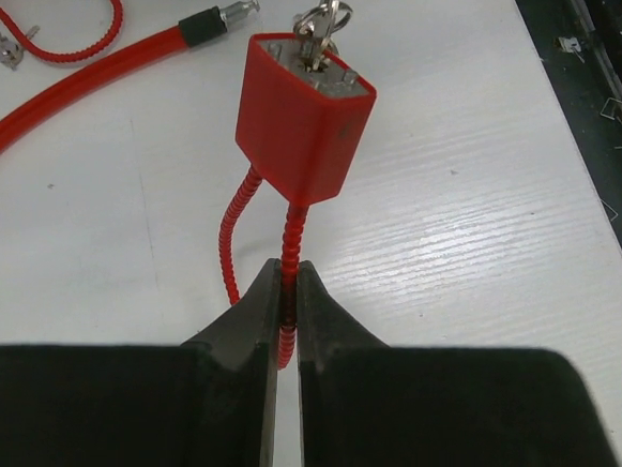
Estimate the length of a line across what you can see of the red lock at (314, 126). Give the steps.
True span ≈ 3.1 cm
Edges: (241, 99), (357, 143)
Span in pixels = √((357 - 241)² + (143 - 99)²) = 124 px
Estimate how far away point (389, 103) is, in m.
0.237
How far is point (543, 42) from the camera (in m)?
0.253
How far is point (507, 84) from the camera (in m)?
0.233
